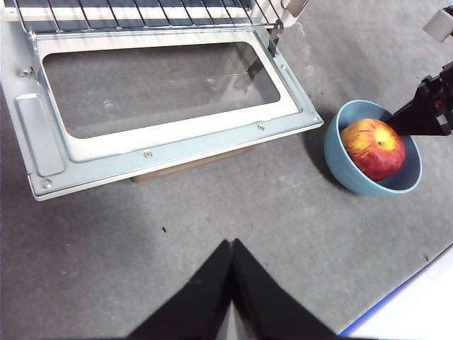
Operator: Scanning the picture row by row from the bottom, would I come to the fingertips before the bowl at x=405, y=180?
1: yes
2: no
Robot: 1
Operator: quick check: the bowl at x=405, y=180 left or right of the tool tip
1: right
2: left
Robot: 1
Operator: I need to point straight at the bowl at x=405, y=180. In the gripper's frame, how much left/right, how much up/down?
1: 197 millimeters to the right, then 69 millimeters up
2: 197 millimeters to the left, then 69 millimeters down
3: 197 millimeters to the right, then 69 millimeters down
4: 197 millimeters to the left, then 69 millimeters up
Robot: 3
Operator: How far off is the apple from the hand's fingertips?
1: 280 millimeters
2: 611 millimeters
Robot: 1
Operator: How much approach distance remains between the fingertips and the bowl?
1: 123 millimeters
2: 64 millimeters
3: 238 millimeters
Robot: 3
